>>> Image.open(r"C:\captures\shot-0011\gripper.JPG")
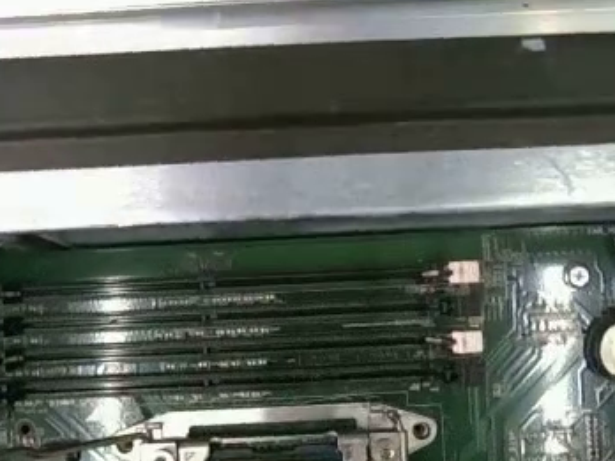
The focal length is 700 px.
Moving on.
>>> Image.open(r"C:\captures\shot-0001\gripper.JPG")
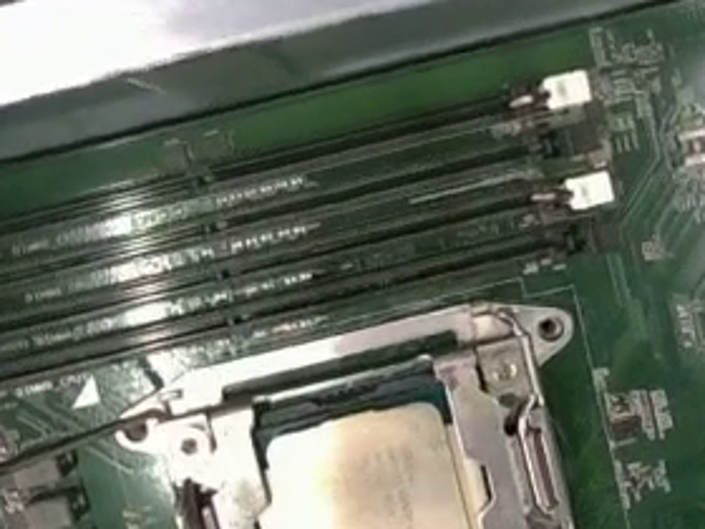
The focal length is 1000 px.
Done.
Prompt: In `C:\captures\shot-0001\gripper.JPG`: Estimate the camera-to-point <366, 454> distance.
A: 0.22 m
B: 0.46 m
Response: A

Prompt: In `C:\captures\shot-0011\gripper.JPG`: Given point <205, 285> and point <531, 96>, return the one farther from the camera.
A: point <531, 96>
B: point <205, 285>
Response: B

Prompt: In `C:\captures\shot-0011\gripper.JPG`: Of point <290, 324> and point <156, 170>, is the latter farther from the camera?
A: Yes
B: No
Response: B

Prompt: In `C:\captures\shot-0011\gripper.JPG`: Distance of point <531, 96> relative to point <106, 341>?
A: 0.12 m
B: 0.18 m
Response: B

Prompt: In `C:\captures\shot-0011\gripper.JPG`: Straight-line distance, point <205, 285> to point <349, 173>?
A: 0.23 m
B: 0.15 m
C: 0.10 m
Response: B

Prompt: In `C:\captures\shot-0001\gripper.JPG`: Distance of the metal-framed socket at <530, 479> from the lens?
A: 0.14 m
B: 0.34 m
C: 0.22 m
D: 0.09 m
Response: C

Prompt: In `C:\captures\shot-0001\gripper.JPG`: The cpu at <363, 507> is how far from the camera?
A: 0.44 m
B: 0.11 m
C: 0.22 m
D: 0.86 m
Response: C

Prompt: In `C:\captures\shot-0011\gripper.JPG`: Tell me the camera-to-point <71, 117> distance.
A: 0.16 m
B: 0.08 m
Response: B

